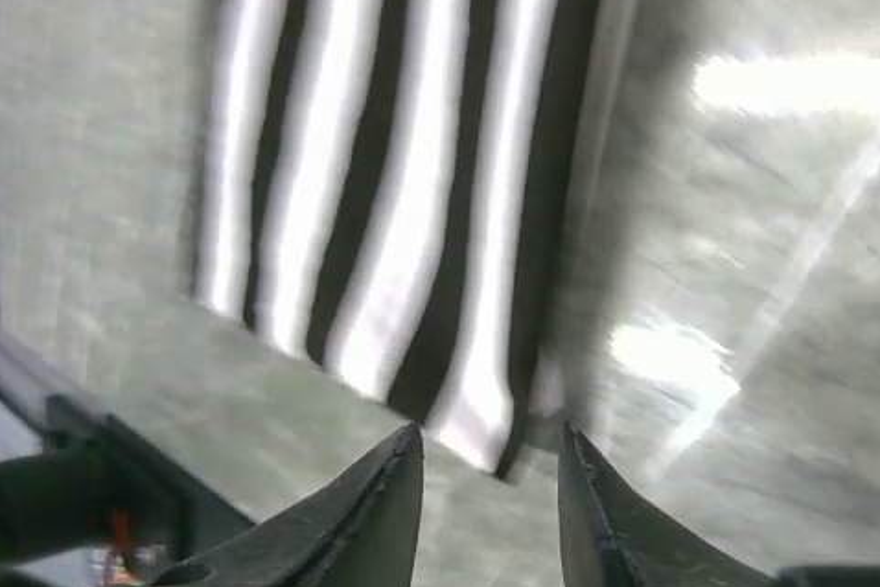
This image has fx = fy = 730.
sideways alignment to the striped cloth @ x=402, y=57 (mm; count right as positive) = -29
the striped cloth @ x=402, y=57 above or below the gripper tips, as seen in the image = above
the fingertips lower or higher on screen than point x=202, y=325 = lower
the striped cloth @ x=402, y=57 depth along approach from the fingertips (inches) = 5.0
